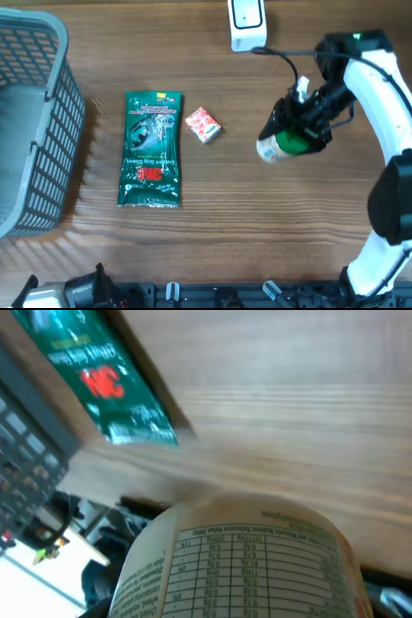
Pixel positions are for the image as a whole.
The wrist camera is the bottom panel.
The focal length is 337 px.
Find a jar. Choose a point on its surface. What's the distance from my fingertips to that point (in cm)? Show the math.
Where the fingertips would meet: pixel (242, 615), depth: about 9.5 cm
Jar: pixel (246, 596), depth: about 6.4 cm
Ahead = object depth - fingertip depth = 6.4 - 9.5 = -3.1 cm
Right of the fingertips: about 0.1 cm
Down from the fingertips: about -1.5 cm
Straight-line distance = sqrt(ahead^2 + right^2 + down^2) = sqrt((-3.1)^2 + 0.1^2 + (-1.5)^2) = 3.4 cm
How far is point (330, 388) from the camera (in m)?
0.214
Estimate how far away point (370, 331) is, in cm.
17.4
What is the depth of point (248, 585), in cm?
6.6
